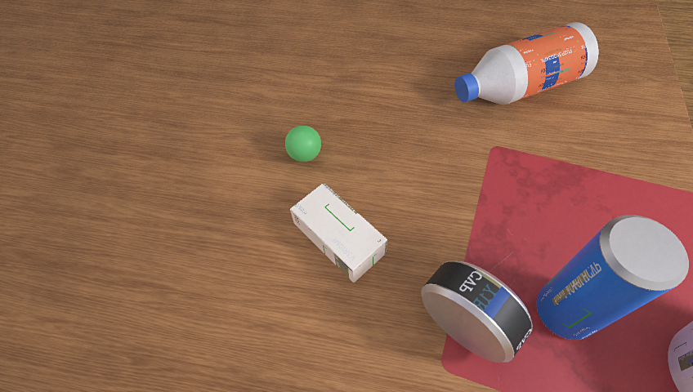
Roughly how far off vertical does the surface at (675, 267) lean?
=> 90 degrees
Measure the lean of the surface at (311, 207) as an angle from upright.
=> 90 degrees
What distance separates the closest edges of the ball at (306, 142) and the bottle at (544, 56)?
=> 17.0 cm
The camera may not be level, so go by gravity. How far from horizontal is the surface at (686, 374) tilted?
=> 83 degrees
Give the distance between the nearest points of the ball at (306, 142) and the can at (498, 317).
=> 18.4 cm
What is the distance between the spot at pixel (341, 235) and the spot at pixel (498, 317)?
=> 15.6 cm
